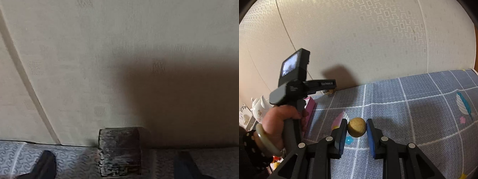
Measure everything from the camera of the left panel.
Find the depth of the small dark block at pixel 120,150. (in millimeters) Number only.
125

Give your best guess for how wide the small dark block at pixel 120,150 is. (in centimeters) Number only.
2.6

